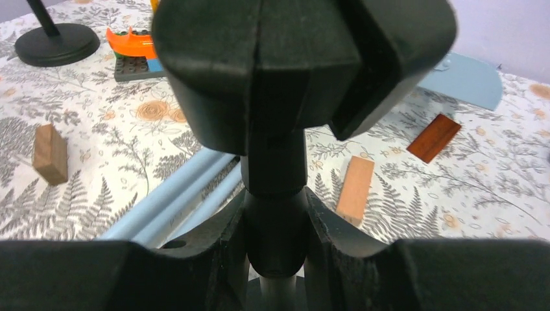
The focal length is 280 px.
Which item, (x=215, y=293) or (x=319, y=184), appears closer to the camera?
(x=215, y=293)

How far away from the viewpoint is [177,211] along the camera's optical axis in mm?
237

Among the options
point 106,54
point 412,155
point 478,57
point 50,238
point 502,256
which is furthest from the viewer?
point 478,57

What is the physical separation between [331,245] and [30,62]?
51.6cm

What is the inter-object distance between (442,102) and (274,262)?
1.297 feet

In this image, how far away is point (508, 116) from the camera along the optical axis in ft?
1.27

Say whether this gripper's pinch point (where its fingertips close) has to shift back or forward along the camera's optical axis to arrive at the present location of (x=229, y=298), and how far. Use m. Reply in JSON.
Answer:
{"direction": "back", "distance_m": 0.075}

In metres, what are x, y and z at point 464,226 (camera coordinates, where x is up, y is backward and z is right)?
(-0.066, -0.270, 0.181)

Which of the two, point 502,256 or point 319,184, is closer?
point 502,256

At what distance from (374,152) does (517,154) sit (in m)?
0.18

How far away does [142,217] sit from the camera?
0.21 m

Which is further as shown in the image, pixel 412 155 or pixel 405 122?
pixel 405 122

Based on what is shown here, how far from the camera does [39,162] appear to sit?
0.837ft

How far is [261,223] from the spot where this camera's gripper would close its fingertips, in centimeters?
4.7

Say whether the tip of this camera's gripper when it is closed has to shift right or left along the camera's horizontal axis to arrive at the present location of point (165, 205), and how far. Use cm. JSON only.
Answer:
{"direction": "left", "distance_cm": 8.9}

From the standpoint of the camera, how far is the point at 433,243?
0.03m

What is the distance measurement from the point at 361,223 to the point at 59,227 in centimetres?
27.5

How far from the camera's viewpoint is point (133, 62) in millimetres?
398

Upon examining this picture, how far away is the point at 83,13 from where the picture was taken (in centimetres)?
51.6

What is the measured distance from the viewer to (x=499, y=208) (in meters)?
0.29

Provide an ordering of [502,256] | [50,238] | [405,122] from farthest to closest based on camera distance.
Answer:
[405,122]
[50,238]
[502,256]

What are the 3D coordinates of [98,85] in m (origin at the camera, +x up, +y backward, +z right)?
(0.100, -0.380, -0.244)

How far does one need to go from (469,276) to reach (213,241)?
0.196 ft

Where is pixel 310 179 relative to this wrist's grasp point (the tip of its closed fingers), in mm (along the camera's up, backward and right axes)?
(-3, -148, 35)

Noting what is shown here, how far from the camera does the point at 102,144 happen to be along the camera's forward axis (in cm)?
31.3

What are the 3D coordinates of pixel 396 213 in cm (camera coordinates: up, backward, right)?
(-5.4, -27.6, 11.8)
